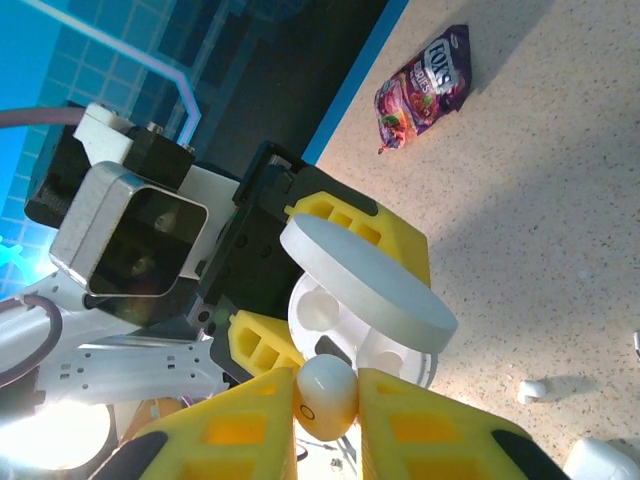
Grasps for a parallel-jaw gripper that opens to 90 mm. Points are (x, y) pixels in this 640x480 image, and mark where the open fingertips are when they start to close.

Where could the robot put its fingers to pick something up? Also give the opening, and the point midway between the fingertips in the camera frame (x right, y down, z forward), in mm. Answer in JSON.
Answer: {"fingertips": [[520, 371], [541, 412]], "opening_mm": 39, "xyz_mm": [196, 138, 363]}

